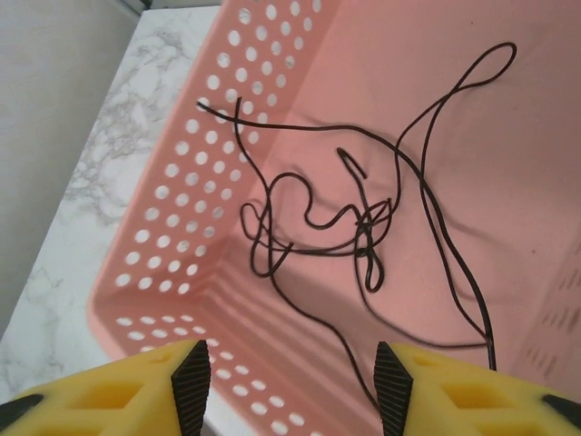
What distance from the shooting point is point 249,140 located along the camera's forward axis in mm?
251

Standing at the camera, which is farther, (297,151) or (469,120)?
(297,151)

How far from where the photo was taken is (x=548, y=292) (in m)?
0.157

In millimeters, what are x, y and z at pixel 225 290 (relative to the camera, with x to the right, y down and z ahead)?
(-48, 51, 262)

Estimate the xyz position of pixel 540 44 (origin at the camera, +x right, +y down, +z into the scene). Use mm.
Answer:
(128, -91, 182)

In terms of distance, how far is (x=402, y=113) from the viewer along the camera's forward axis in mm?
217

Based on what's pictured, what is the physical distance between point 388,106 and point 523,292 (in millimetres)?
128

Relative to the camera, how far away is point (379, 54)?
0.772ft

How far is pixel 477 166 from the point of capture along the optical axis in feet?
0.611

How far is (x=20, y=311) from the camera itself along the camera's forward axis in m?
0.428

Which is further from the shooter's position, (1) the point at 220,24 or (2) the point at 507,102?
(1) the point at 220,24

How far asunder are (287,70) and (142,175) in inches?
4.84

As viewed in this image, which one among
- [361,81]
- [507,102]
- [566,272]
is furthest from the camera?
[361,81]

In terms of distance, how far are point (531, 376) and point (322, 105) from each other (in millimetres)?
195

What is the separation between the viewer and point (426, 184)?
0.198 meters

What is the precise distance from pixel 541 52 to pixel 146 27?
1.365ft

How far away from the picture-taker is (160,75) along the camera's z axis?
1.264 feet
